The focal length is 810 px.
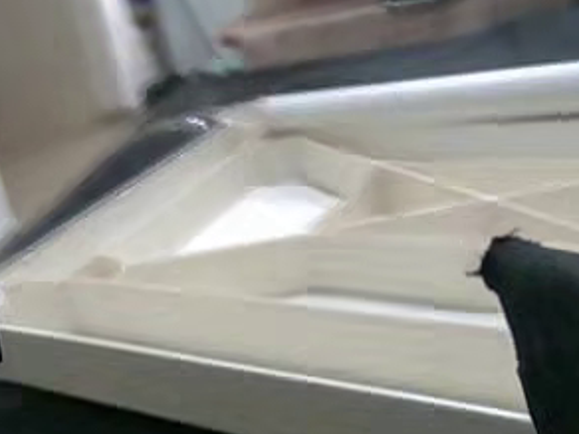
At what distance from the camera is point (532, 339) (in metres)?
0.10

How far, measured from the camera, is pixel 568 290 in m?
0.09

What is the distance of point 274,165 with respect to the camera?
1.821 ft

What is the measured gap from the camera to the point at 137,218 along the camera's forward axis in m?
0.49

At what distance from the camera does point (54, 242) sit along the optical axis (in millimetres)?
440

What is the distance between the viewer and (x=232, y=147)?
0.57m

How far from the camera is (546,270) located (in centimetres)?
9.7

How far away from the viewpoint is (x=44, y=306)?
0.39 meters
